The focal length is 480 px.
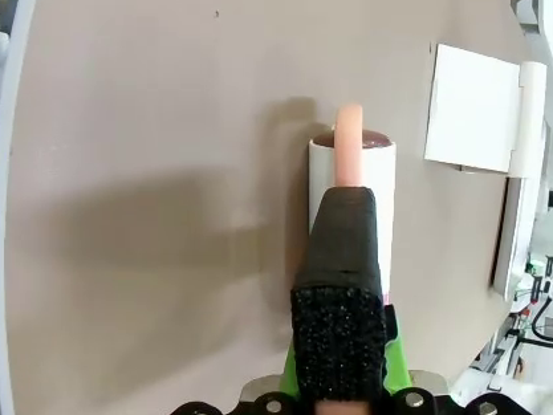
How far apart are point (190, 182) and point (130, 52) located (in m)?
0.06

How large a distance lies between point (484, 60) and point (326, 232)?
33.8 centimetres

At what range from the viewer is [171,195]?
184mm

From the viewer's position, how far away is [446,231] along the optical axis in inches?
19.26

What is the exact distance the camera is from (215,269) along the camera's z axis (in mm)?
211

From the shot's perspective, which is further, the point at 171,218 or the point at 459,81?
the point at 459,81

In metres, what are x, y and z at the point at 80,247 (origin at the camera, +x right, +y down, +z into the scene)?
(-0.067, 0.014, 0.155)

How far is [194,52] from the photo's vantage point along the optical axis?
0.591ft

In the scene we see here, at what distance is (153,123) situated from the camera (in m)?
0.17

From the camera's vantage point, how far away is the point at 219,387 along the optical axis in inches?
8.90

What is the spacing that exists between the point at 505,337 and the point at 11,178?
2.56 metres

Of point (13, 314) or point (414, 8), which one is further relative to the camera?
point (414, 8)

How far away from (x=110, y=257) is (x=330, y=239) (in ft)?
0.27

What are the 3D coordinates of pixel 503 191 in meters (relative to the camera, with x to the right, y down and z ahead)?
(0.371, -0.024, 0.730)

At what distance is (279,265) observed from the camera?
0.25 metres

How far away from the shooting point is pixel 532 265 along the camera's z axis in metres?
2.28

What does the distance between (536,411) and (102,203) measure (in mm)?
1088

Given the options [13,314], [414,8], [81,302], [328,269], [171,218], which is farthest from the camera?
[414,8]

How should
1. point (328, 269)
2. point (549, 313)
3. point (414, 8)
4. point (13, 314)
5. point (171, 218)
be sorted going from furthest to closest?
point (549, 313) → point (414, 8) → point (171, 218) → point (13, 314) → point (328, 269)

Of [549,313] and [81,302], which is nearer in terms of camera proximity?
[81,302]

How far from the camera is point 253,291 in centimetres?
23.8

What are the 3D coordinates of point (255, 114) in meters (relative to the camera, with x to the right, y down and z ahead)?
(-0.010, -0.042, 0.216)

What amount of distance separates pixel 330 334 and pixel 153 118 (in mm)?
107
